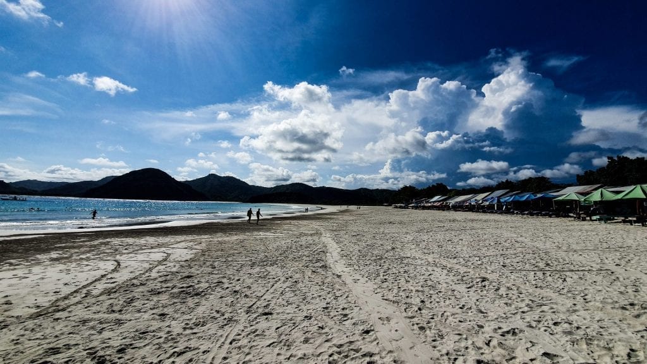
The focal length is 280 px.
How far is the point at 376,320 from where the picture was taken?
201 inches

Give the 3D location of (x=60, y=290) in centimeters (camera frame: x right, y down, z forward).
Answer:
(-630, 260, 678)

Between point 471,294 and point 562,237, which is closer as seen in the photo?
point 471,294

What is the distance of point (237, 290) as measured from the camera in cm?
683

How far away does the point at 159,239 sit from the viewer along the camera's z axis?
54.2 feet

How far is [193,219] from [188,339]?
35.9 meters

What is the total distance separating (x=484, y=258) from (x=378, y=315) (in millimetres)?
6503

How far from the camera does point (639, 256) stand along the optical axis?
9328mm

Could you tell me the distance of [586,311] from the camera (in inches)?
206

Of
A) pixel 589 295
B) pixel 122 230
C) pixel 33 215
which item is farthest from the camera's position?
pixel 33 215

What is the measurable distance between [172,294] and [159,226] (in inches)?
894

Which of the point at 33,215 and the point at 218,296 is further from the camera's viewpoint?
the point at 33,215

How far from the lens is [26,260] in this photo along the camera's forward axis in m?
10.4

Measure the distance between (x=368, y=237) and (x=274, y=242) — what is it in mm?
5633

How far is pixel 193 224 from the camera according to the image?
29.1 m

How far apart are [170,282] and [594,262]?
492 inches

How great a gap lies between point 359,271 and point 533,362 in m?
5.10

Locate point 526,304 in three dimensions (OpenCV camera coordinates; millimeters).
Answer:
(4022, 2441, 5605)

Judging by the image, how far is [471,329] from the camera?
15.3 ft

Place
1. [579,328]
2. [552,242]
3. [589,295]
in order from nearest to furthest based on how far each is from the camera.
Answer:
1. [579,328]
2. [589,295]
3. [552,242]

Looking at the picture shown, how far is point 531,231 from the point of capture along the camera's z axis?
17.4m

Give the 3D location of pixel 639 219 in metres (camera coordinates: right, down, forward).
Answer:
(21.93, 2.61, 19.61)

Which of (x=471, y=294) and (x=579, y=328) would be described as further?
(x=471, y=294)
